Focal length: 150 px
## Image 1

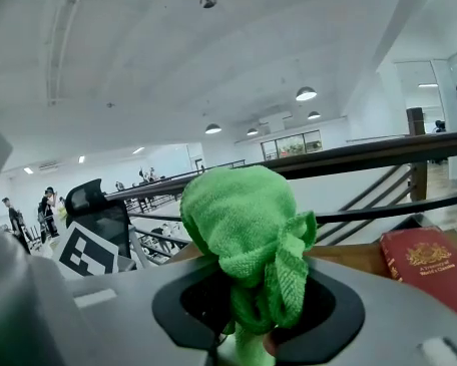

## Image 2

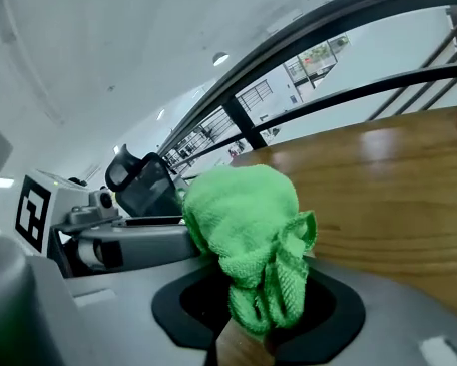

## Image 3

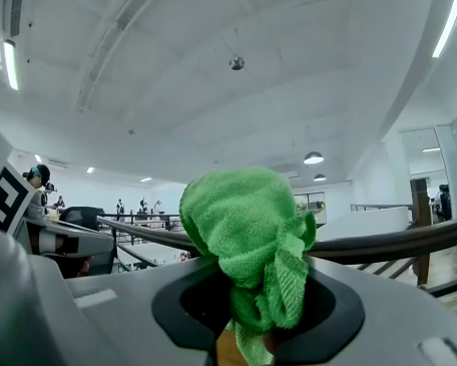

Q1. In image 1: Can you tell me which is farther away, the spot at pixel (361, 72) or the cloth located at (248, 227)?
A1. The spot at pixel (361, 72).

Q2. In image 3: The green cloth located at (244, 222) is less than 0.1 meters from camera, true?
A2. Yes.

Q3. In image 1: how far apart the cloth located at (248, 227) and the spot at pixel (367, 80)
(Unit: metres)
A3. 3.78 meters.

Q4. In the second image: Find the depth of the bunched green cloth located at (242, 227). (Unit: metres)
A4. 0.08 meters.

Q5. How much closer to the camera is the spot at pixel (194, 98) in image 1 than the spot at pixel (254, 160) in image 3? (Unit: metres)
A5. 1.35 meters.

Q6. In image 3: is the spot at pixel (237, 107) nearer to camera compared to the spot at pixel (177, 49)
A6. No.

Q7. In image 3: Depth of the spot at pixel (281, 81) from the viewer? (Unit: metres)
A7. 2.56 meters.

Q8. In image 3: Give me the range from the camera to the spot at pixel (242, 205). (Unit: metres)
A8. 0.08 meters.

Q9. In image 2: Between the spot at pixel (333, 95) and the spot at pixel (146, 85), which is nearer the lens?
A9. The spot at pixel (333, 95).

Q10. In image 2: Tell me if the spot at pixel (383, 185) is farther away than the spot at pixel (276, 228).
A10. Yes.

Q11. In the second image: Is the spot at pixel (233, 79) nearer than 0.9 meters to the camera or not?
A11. Yes.

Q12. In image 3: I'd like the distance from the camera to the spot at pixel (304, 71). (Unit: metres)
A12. 2.22 meters.

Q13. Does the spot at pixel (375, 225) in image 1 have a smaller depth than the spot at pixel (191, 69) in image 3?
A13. Yes.

